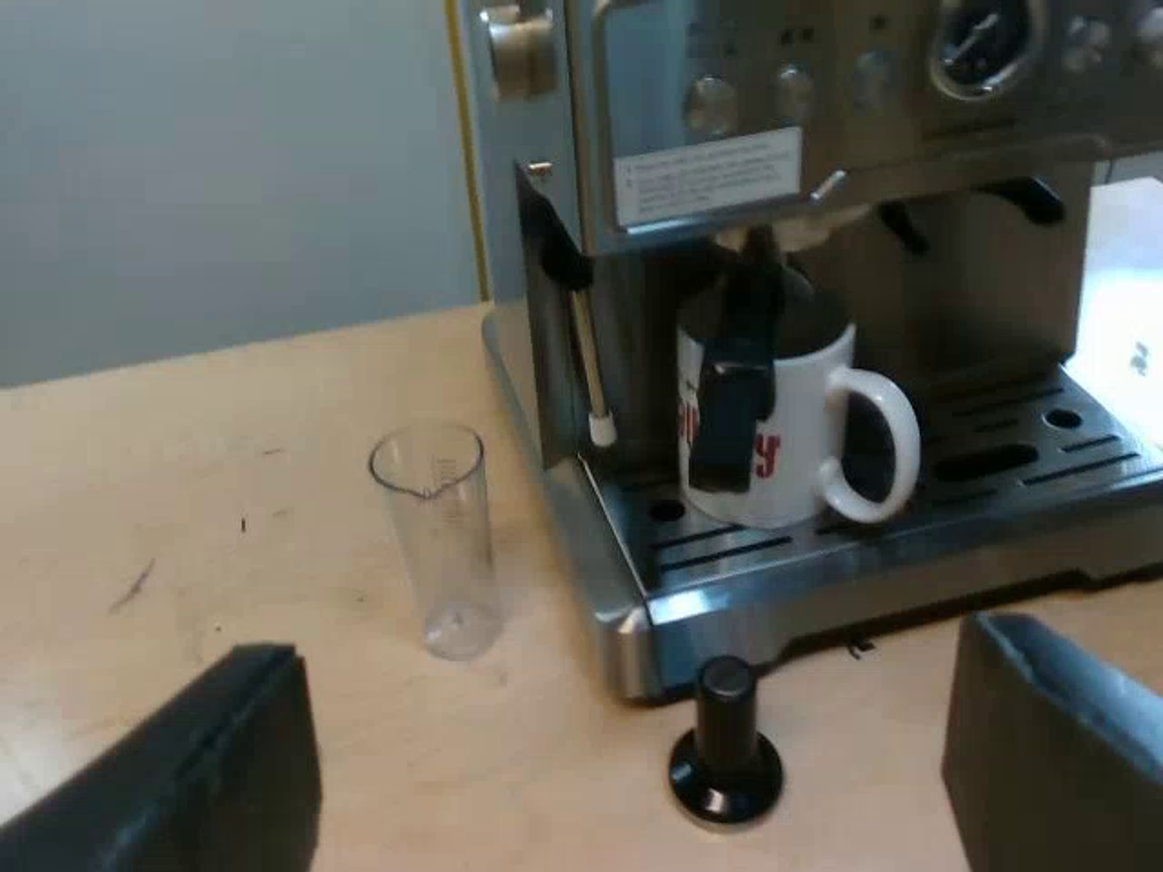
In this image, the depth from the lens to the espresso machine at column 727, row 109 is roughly 37.4 cm.
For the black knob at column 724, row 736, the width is 3.9 cm.
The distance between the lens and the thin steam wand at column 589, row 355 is 51.9 cm.
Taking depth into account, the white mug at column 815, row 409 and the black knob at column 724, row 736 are 14.7 cm apart.
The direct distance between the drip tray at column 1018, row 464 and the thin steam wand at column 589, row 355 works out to 22.3 cm.
